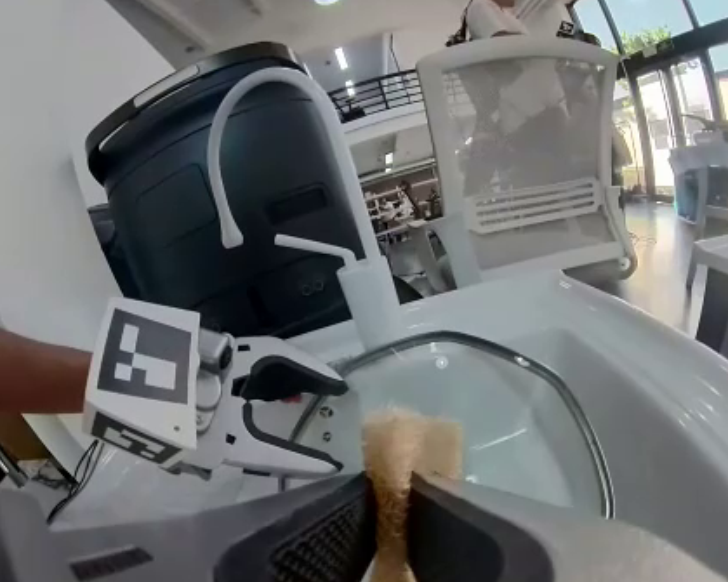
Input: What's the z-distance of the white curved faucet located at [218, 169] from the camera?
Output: around 32.8 centimeters
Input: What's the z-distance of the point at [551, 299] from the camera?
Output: around 28.1 centimeters
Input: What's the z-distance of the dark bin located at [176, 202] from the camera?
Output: around 46.0 centimeters
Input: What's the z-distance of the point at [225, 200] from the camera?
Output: around 34.5 centimeters
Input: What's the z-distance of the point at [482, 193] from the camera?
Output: around 53.6 centimeters
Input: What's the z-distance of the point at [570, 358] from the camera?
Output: around 21.7 centimeters
